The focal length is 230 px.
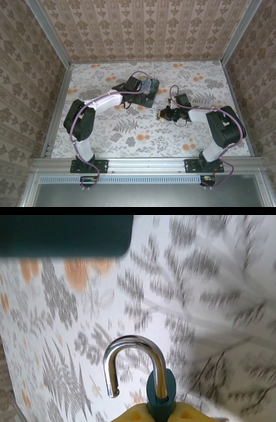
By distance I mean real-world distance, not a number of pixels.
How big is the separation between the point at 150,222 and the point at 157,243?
10mm

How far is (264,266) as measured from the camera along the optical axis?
71 millimetres

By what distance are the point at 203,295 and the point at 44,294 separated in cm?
20.6

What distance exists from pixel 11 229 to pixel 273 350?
0.335ft

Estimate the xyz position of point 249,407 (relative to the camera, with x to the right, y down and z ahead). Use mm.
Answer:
(42, 34, 83)

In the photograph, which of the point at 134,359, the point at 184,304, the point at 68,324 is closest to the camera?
the point at 184,304

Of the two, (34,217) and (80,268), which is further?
(80,268)

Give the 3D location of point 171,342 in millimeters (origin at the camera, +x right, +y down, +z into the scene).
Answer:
(16, 12, 112)

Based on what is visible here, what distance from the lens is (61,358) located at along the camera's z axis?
9.89 inches

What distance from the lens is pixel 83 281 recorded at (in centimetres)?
17.6

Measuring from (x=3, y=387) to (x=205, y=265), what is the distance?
0.76 metres

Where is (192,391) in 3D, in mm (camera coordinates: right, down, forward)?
(26, 34, 106)

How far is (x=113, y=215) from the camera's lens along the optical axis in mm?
111

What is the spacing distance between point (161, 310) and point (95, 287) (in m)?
0.07

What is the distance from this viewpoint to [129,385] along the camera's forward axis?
15.0 cm

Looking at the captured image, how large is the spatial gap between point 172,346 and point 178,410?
0.04 metres

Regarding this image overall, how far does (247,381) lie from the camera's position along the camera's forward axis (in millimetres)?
82

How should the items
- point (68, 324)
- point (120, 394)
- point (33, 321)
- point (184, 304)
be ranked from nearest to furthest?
point (184, 304)
point (120, 394)
point (68, 324)
point (33, 321)

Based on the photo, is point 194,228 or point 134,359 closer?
point 194,228

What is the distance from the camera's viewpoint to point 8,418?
704 millimetres

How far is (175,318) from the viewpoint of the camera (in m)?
0.11

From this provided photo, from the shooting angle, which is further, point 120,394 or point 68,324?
point 68,324

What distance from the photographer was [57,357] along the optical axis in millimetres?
263
